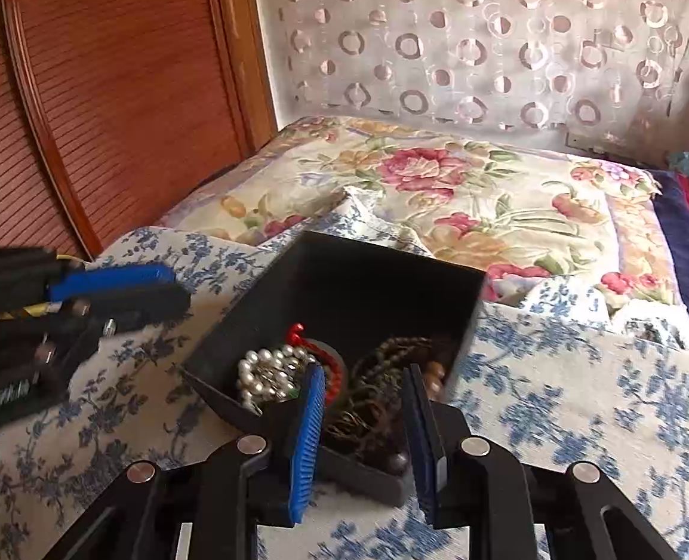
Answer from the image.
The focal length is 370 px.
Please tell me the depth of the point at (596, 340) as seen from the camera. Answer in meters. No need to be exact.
It's roughly 0.21 meters from the lens.
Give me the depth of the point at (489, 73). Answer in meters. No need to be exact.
Somewhere near 1.55 meters.
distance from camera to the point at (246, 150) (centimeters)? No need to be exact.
Around 131 centimeters.
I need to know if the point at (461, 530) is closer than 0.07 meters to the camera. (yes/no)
no
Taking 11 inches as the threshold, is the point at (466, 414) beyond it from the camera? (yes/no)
no
